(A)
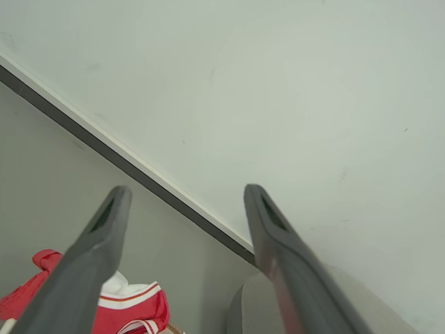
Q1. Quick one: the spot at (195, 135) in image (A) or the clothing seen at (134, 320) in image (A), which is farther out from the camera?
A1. The spot at (195, 135) in image (A).

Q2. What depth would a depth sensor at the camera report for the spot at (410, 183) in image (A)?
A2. Around 0.793 m.

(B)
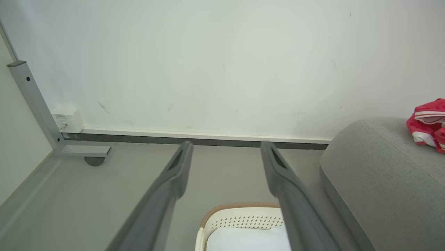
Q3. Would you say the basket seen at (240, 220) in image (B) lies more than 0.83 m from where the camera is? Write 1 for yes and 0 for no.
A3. 0

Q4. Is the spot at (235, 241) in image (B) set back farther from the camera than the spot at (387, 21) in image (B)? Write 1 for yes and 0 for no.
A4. 0

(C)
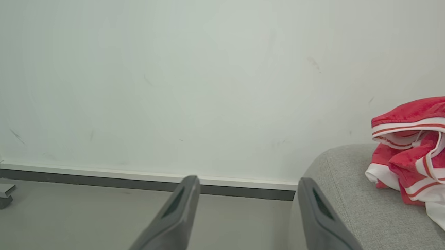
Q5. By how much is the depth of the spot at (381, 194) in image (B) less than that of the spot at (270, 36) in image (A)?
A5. 0.163 m.

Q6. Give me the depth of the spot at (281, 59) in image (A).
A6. Around 0.609 m.

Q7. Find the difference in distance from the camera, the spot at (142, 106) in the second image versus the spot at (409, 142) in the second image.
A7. Around 0.275 m.

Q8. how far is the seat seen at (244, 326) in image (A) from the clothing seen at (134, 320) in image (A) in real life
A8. Around 0.323 m.

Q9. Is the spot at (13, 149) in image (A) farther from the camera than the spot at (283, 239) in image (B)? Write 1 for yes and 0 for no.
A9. 1

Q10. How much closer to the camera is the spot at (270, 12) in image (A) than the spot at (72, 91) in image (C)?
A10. 0.211 m.

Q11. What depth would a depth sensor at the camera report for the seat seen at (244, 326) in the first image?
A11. Around 0.635 m.

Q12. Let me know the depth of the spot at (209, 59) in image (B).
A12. Around 0.610 m.

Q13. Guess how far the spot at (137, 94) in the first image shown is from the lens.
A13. Around 0.649 m.

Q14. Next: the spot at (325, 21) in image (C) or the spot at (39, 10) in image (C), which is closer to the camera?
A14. The spot at (325, 21) in image (C).

